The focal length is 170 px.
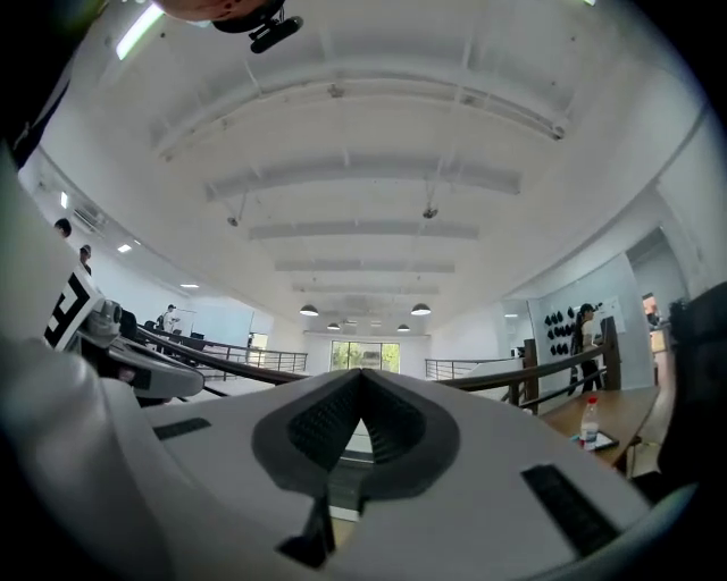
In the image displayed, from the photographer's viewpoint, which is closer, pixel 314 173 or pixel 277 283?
pixel 314 173

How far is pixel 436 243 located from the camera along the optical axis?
3785mm

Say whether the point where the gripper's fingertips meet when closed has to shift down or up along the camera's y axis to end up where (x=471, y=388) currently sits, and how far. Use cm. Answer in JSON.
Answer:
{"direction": "down", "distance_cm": 50.4}

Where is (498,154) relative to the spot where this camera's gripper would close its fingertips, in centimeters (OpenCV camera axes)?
(187.0, -191.0, 156.7)

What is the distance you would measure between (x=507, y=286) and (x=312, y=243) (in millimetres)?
4253

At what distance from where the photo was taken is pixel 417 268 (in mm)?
4596

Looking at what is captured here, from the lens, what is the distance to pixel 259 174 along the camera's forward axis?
2.188 meters

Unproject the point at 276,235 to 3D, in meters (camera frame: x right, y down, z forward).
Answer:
(-1.992, -1.175, 3.547)

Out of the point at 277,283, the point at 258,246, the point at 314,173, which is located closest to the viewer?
the point at 314,173

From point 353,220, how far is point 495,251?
2.911m

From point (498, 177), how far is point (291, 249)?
4.693m

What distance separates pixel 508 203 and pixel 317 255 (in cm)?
453.4

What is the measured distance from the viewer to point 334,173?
2.228 metres

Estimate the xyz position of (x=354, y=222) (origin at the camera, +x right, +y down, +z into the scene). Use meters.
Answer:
(-0.205, -1.340, 3.436)

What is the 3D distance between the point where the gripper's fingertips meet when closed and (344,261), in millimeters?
4843

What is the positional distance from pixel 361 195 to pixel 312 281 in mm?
3718

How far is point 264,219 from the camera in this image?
3.247 metres

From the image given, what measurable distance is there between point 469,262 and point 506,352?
2.261m

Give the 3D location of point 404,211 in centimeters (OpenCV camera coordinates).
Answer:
(76.1, -144.1, 306.2)

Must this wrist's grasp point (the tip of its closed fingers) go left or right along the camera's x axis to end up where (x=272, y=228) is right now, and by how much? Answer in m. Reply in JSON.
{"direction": "left", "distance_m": 2.125}

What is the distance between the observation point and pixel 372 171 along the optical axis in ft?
7.194

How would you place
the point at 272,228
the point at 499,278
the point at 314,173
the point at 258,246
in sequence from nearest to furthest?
the point at 314,173
the point at 499,278
the point at 272,228
the point at 258,246

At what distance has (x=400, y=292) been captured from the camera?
5.661m

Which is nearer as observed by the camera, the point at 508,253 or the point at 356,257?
the point at 508,253

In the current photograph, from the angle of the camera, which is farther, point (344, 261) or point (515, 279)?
point (344, 261)

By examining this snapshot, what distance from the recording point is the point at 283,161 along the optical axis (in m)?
2.065

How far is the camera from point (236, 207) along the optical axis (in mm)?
2756
